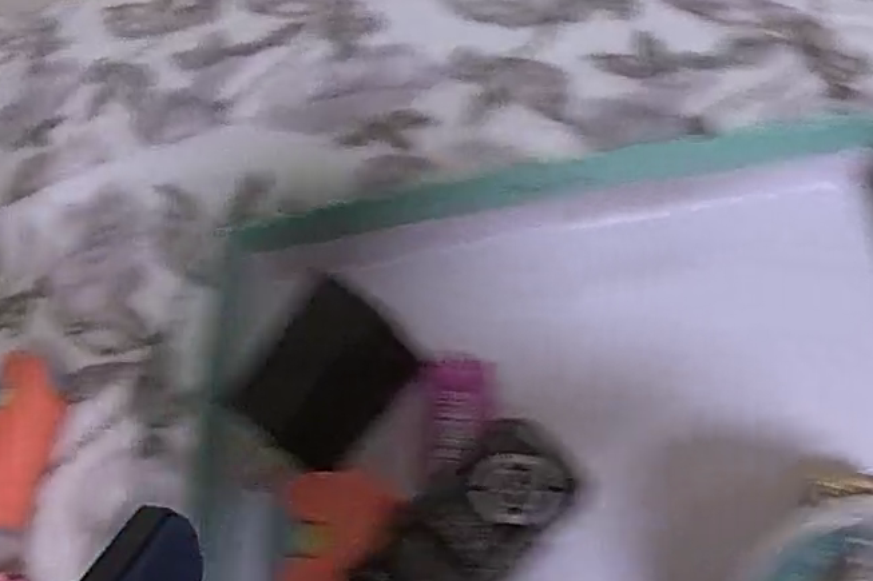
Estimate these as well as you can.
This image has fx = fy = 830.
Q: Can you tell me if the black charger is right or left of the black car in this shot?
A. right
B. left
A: B. left
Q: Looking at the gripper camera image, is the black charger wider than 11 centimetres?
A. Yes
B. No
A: B. No
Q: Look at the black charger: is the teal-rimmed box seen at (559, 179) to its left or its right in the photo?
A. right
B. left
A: A. right
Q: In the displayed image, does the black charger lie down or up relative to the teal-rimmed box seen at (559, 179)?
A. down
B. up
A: A. down
